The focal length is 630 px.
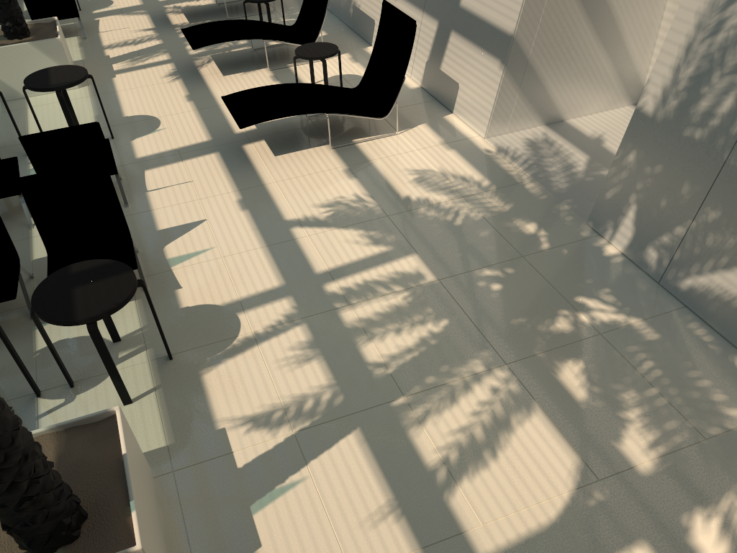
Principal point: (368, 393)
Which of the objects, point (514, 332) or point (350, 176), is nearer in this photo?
point (514, 332)

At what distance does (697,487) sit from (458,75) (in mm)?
5712

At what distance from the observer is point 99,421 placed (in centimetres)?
361

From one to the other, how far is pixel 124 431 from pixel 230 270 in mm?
2465

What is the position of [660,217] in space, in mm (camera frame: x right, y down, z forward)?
(2371, -1431, 5097)

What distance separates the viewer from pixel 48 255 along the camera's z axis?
5382mm

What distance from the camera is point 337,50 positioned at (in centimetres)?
784

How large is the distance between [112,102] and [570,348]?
703 cm

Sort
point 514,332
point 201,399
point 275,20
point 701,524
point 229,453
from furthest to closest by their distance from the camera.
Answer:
1. point 275,20
2. point 514,332
3. point 201,399
4. point 229,453
5. point 701,524

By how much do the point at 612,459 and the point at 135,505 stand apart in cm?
286

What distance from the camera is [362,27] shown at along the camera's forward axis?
9586 mm

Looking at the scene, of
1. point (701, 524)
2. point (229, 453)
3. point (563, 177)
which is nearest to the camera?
point (701, 524)

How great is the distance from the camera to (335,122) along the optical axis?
760 cm

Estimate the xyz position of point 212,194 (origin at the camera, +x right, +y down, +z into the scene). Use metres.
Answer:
(-1.62, -2.08, 6.54)

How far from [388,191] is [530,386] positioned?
117 inches

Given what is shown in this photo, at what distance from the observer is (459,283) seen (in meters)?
5.32

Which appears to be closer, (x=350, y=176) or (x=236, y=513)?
(x=236, y=513)

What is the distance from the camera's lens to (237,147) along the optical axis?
7.26 m

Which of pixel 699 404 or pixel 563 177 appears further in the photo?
pixel 563 177

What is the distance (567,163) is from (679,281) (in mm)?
2310

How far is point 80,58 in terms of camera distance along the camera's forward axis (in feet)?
31.3

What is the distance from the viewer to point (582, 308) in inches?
198

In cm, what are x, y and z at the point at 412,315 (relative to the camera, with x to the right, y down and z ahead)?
(35, -63, 506)
